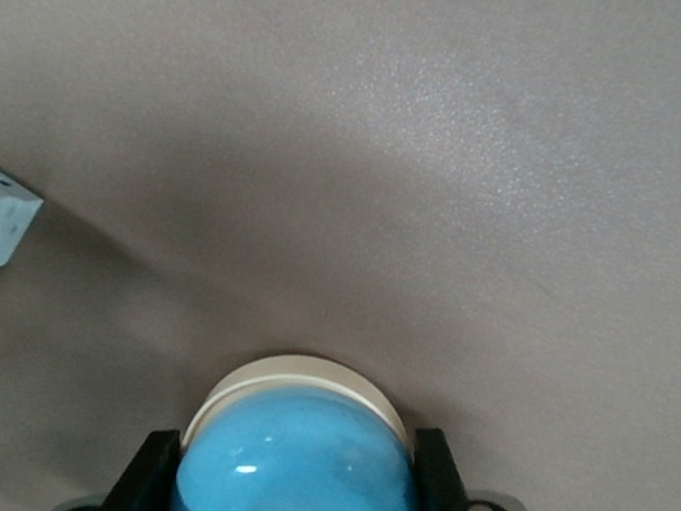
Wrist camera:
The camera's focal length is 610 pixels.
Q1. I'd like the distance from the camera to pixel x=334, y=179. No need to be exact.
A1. 15cm.

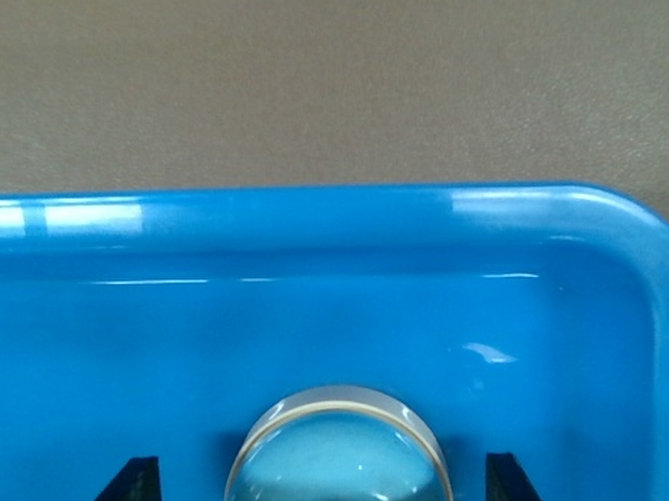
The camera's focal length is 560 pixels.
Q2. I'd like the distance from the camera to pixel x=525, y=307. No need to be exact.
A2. 15cm.

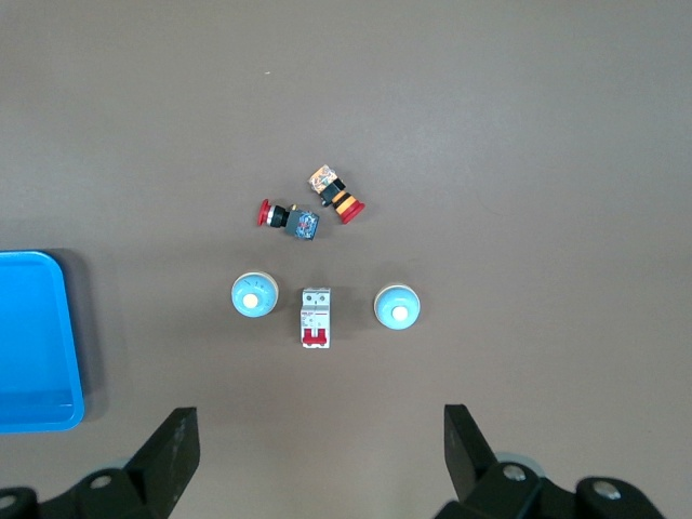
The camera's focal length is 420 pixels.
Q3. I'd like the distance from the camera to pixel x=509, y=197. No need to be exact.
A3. 57cm.

